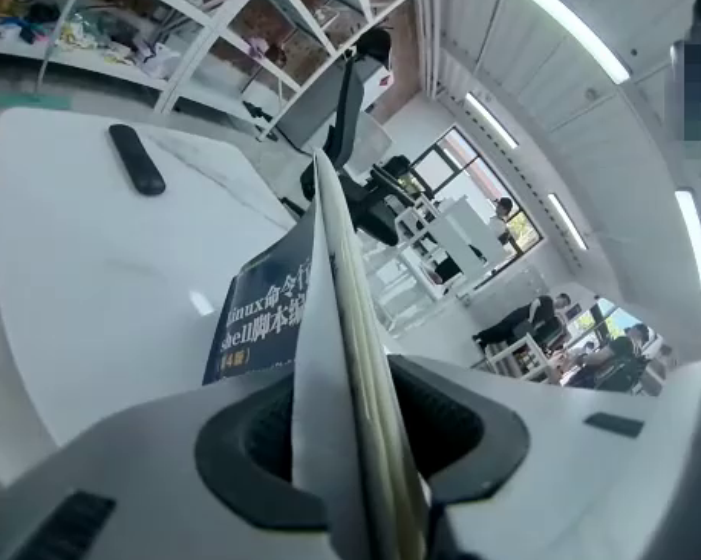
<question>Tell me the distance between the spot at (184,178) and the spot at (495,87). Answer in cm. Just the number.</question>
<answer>400.3</answer>
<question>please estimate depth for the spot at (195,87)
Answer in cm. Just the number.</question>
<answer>97.2</answer>
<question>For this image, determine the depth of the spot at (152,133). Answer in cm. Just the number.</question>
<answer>28.0</answer>
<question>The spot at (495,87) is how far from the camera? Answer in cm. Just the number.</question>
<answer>228.5</answer>
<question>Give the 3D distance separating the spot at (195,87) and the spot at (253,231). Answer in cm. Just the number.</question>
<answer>147.6</answer>
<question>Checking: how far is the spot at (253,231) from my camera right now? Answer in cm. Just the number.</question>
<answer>37.8</answer>
